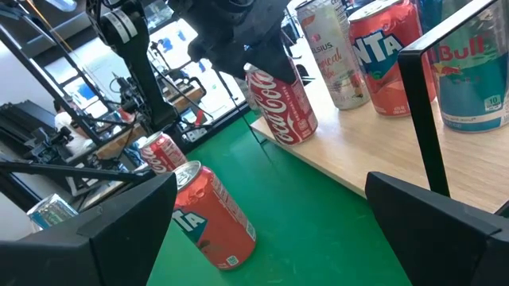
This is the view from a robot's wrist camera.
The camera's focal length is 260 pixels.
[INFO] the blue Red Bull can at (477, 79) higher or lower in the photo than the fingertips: Higher.
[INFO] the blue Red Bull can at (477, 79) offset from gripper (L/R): 16.6 cm right.
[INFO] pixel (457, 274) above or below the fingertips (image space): Below.
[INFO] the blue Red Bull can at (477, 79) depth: 20.0 cm.
